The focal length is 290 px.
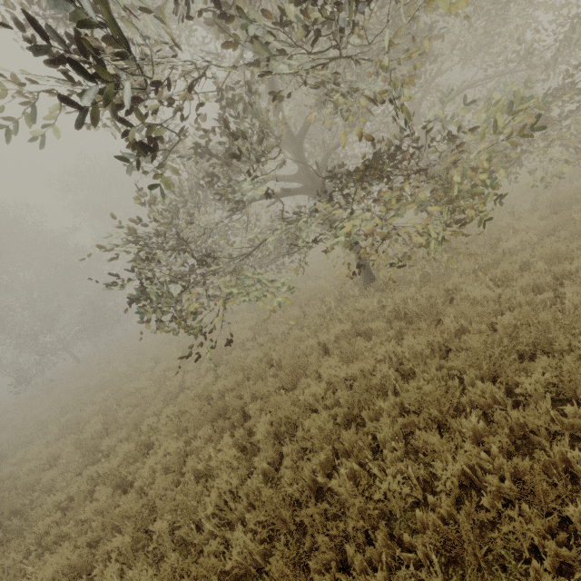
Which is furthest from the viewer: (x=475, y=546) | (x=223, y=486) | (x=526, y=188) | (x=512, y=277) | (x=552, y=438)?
(x=526, y=188)

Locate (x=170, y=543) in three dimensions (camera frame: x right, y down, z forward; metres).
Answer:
(-2.01, 4.22, 4.85)

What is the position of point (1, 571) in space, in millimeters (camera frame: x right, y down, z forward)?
(-5952, 5784, 5980)

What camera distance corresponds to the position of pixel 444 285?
8141 millimetres

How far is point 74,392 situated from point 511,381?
21.8 m

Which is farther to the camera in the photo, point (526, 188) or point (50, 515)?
point (526, 188)

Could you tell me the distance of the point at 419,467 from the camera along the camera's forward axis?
3.91m

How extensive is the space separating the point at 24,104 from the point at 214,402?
7.38 meters

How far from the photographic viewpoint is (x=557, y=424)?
139 inches

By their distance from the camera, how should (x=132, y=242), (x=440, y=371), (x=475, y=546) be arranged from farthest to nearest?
(x=132, y=242)
(x=440, y=371)
(x=475, y=546)

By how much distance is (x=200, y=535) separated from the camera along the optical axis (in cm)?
459

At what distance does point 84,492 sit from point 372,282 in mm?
9992

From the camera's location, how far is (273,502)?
442cm

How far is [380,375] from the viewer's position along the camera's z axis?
5.46 m

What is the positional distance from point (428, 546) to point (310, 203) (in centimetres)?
2383

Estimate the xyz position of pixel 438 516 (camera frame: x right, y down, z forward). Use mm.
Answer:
(1645, 2526, 3240)

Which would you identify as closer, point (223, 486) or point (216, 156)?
point (223, 486)

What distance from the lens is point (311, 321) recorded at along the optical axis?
9359 mm

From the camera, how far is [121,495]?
666cm

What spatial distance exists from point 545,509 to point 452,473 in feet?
2.74

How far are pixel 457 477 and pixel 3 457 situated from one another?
61.2 feet

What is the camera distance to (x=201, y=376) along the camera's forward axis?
1048 cm

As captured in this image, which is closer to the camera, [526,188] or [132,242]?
[132,242]
